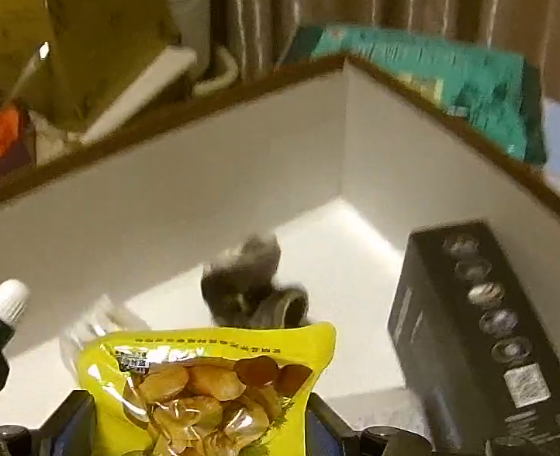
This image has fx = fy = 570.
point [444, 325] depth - 0.242 m
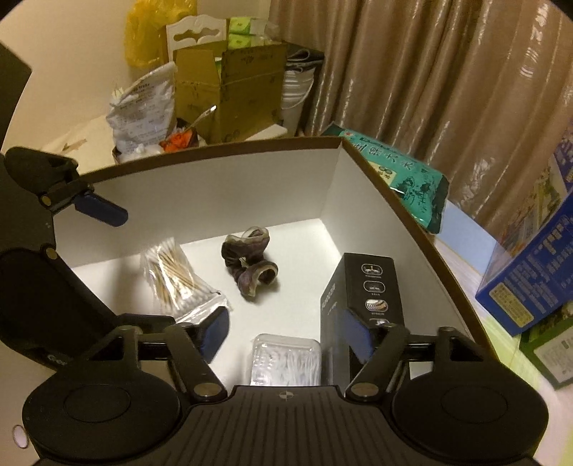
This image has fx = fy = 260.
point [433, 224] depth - 0.303 m
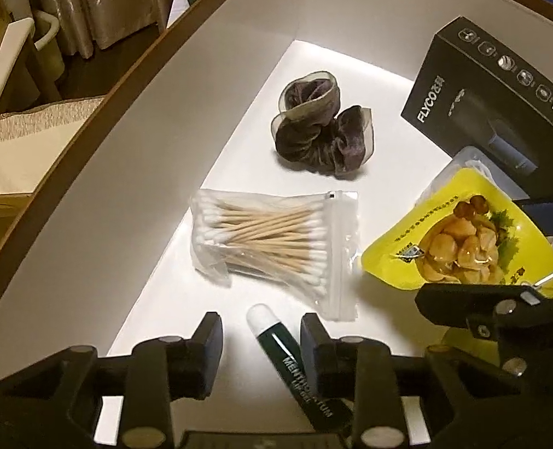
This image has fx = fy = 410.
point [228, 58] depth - 0.203 m
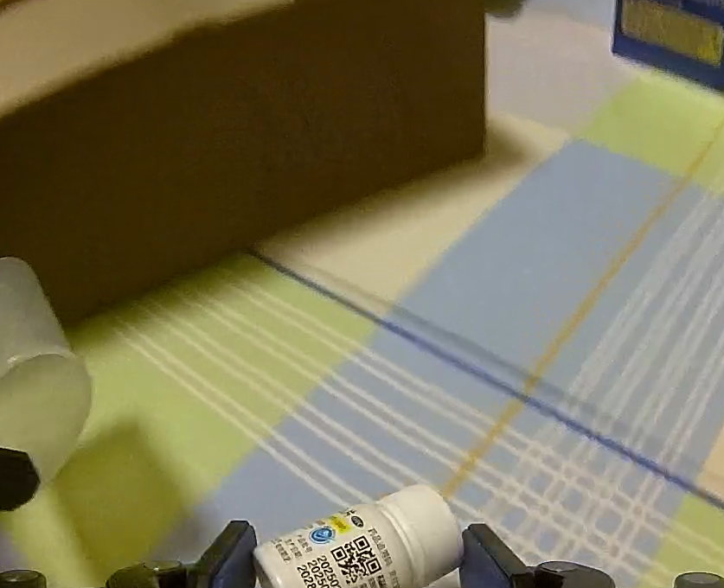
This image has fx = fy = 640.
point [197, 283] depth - 0.307 m
